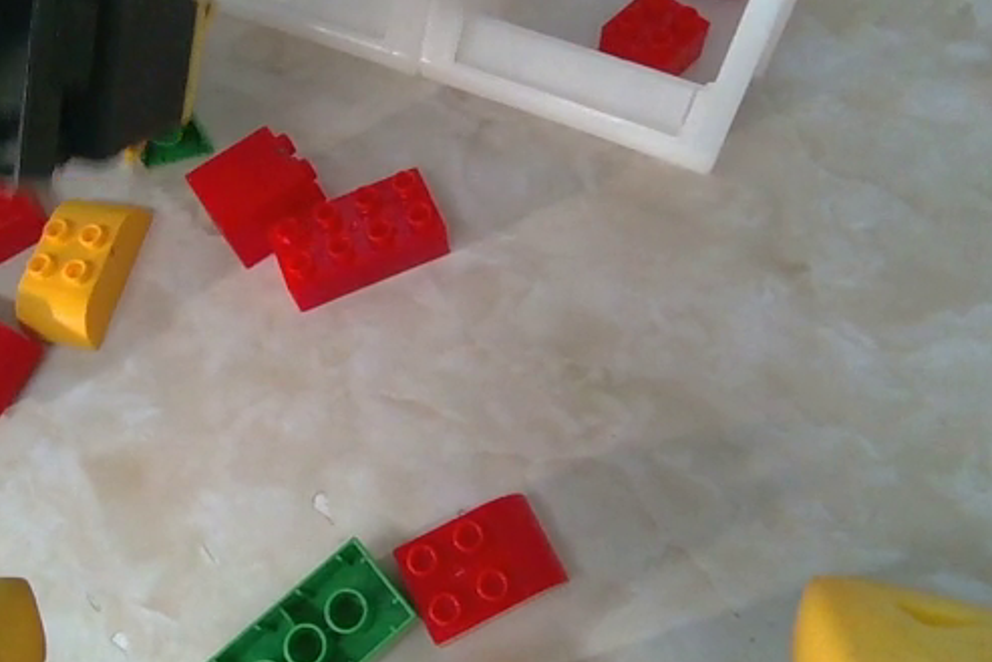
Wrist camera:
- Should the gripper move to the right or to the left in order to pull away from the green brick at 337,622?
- right
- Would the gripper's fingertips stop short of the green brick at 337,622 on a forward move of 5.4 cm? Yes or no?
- yes
